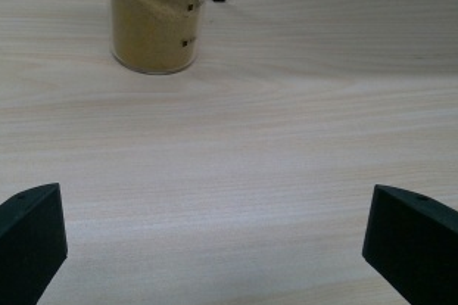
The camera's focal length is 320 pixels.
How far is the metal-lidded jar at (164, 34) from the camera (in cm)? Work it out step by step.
Physical size ~ 7.5 cm
Opposite edges: (112, 34), (198, 34)
Apparent size = 198 - 112 = 86 px
Depth = focal length * physical size / apparent size = 320 * 7.5 / 86 = 27.9 cm
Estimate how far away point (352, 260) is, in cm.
19.1
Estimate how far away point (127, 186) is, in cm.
20.8
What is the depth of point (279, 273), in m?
0.18
